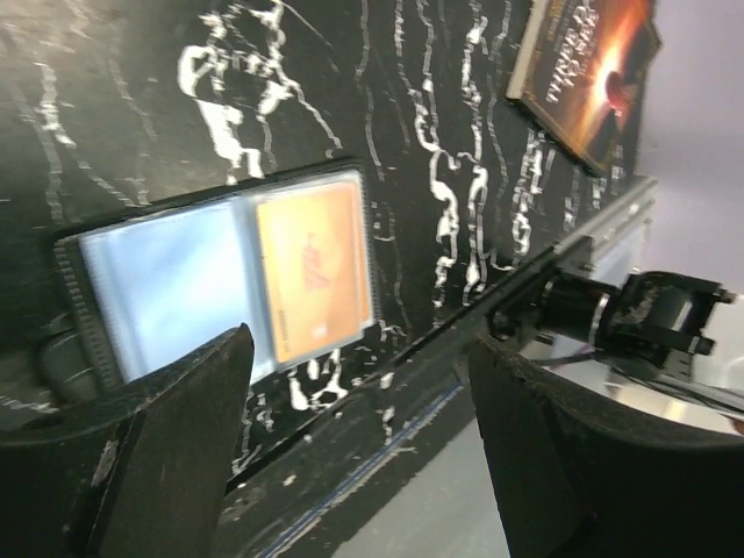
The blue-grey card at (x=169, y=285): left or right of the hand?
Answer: For the blue-grey card at (x=169, y=285), it's left.
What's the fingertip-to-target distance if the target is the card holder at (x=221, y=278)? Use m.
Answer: I estimate 0.090m.
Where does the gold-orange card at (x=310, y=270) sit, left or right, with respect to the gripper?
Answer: Left, I think.
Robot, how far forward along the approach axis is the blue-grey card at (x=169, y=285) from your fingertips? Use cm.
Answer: 4.2cm forward.
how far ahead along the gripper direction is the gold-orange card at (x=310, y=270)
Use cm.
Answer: 7.8cm along the approach axis.
